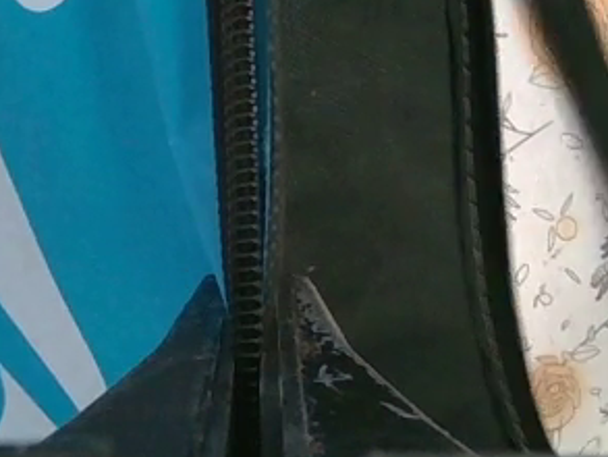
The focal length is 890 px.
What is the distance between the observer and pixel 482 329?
33.5 centimetres

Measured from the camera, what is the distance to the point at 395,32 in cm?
31.6

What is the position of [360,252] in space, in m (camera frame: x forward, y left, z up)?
(0.318, -0.019, -0.008)

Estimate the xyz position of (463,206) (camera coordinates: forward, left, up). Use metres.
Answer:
(0.329, -0.058, 0.008)

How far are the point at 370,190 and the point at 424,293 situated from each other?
0.043 m

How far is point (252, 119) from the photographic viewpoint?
0.117 m

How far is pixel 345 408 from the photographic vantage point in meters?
0.090

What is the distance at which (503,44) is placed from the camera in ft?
1.103

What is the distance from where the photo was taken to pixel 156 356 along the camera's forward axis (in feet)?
0.343

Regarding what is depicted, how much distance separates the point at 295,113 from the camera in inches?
12.06

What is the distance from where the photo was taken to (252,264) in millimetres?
115

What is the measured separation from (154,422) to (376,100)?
243mm

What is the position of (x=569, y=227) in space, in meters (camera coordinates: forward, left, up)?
(0.349, -0.102, 0.001)

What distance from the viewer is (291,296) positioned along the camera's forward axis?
13.1 cm
